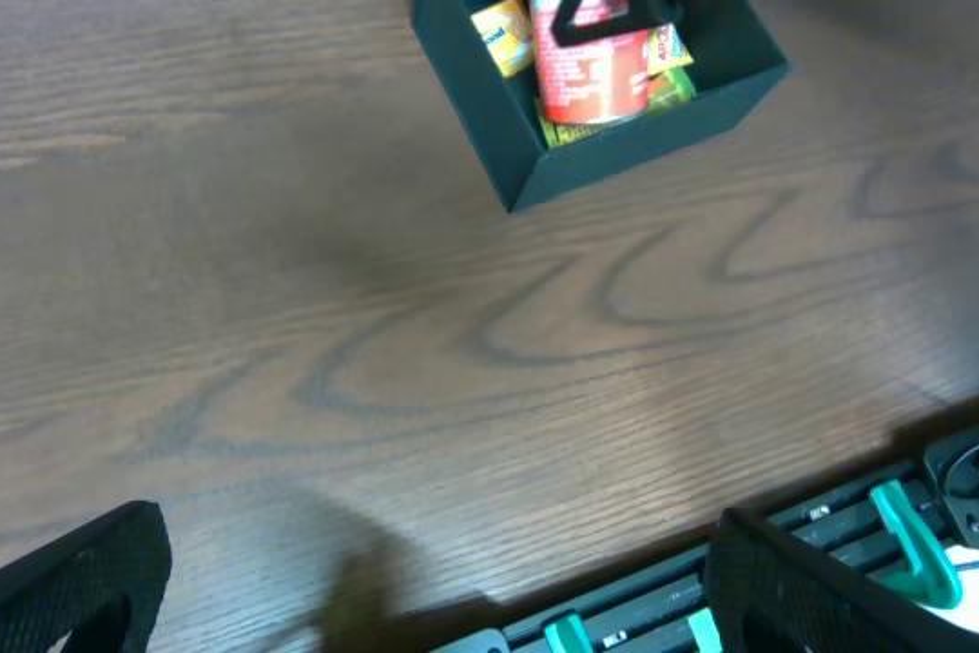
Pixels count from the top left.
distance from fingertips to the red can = 349 millimeters
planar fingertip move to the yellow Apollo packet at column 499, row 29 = right 48 millimeters, then up 78 millimeters
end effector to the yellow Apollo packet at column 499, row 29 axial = 417 millimeters
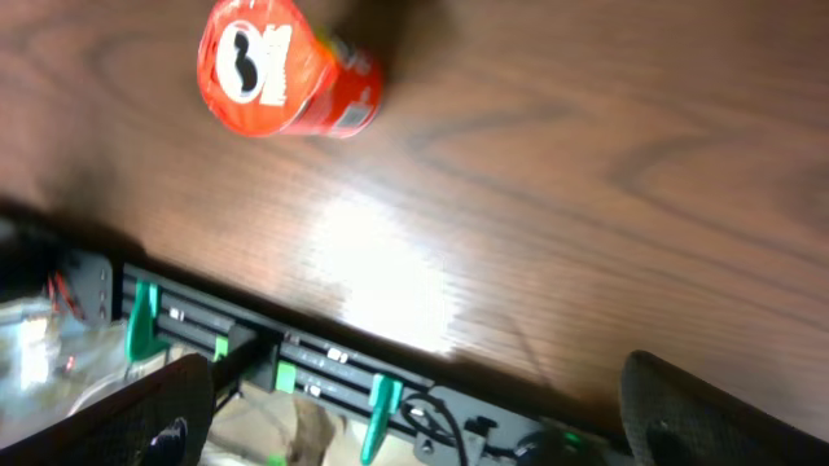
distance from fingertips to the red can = 172 millimeters
